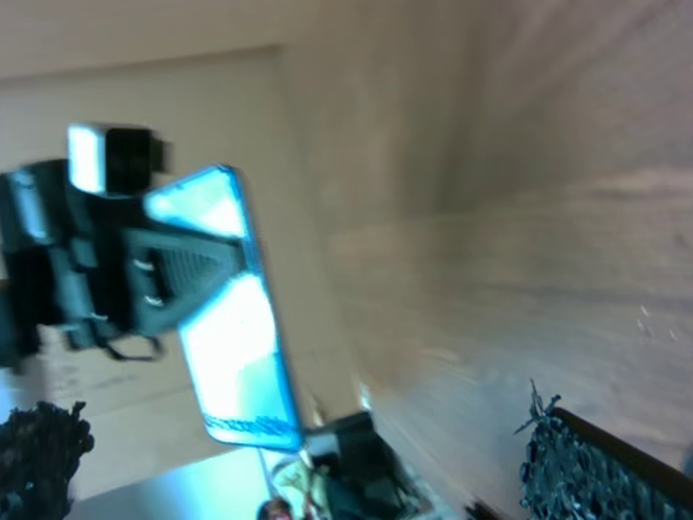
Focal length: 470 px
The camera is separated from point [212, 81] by 92.7cm.
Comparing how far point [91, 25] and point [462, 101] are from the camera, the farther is point [91, 25].
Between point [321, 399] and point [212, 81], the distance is 70.1cm.
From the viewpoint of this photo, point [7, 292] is 29.7cm away.
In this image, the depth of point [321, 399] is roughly 101.0cm.
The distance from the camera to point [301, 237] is 100.6cm.
